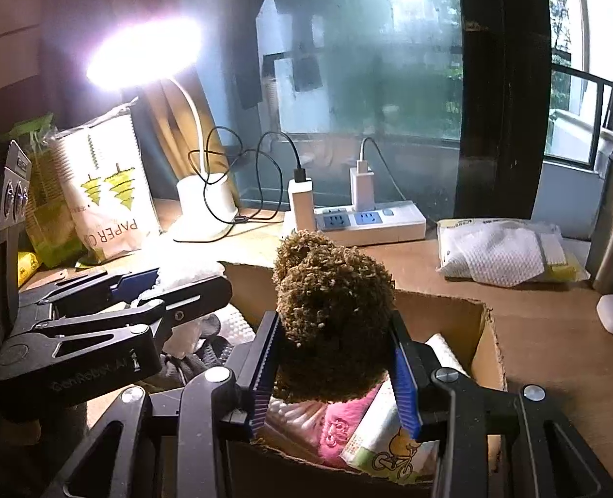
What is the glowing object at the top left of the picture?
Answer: A white desk lamp
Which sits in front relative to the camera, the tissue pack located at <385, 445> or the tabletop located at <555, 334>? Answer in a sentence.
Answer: In the depth comparison of the tissue pack located at <385, 445> and the tabletop located at <555, 334>, the closer one is the tissue pack.
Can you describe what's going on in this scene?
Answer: A black gripper is holding a fuzzy brown object above an open cardboard box filled with assorted items, while another gripper reaches in from the left. Behind the box, a lit lamp, a power strip with chargers and some plastic-wrapped packs sit on a wooden surface. A window is in the background.
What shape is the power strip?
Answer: A long rectangular block
